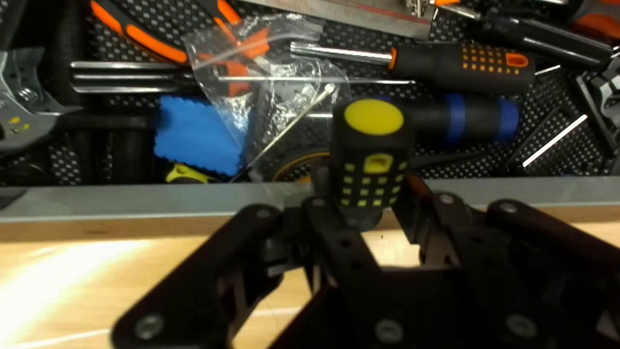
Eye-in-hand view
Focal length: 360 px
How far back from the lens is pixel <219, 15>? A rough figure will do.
about 267 mm
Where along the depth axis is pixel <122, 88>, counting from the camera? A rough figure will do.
about 269 mm
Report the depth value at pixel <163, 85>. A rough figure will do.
about 274 mm
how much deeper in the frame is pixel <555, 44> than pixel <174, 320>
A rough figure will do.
about 217 mm
